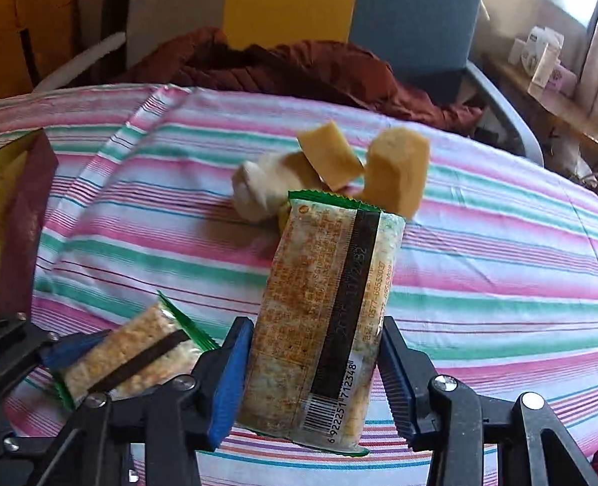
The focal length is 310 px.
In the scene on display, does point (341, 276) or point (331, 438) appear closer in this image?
point (331, 438)

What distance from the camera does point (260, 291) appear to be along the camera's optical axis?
0.222 m

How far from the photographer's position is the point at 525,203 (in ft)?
1.082

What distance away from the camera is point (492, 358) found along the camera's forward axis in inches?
7.88

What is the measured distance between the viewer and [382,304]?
10.7cm

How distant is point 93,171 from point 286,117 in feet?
0.802

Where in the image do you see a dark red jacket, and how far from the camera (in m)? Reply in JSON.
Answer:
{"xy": [293, 67], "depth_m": 0.454}

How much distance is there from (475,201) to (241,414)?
1.095ft

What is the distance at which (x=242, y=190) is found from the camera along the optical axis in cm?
23.2

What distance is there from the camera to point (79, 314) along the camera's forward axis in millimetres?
184

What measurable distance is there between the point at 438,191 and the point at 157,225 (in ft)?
0.949

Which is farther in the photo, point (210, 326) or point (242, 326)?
point (210, 326)

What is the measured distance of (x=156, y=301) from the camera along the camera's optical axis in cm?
20.3

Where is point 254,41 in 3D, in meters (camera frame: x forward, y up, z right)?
(0.764, 0.594, -0.137)

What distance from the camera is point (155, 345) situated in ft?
0.537

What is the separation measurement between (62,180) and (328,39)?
77.3 centimetres

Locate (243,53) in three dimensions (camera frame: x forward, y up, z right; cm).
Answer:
(48.8, 35.0, -10.6)
